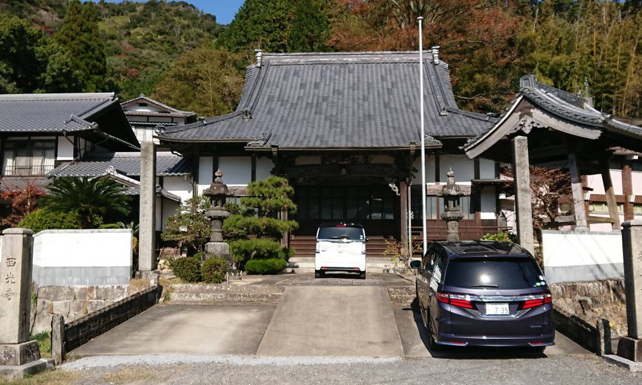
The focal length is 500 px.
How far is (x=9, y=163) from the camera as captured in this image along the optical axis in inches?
912

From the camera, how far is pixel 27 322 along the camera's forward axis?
7520mm

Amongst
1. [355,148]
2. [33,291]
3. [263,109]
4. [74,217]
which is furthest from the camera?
[263,109]

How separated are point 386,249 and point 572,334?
10.9 meters

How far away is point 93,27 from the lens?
4759 centimetres

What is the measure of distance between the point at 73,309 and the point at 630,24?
3645cm

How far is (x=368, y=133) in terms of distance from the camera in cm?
1969

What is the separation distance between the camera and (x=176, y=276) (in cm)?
1266

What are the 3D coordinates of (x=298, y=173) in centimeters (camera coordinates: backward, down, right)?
(-1955, -76, -88)

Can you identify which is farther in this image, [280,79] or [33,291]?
[280,79]

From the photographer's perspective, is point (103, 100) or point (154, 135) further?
point (103, 100)

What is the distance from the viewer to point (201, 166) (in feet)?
67.7

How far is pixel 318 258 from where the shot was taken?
46.3ft

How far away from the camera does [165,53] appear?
7694cm

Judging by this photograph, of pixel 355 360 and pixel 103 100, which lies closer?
pixel 355 360

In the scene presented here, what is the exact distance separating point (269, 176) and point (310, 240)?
3534mm

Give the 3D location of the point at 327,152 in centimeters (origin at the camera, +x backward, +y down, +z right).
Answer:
(-1923, -155, 24)

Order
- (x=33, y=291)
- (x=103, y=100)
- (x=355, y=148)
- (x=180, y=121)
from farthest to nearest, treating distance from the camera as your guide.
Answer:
(x=180, y=121) → (x=103, y=100) → (x=355, y=148) → (x=33, y=291)

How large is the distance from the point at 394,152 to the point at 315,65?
8.48 metres

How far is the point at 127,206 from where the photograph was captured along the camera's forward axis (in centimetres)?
1712

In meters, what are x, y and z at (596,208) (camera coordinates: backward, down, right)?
(-25.83, 0.85, 14.34)

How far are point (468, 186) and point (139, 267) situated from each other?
13.1 metres

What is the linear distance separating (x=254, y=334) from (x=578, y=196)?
8.84m
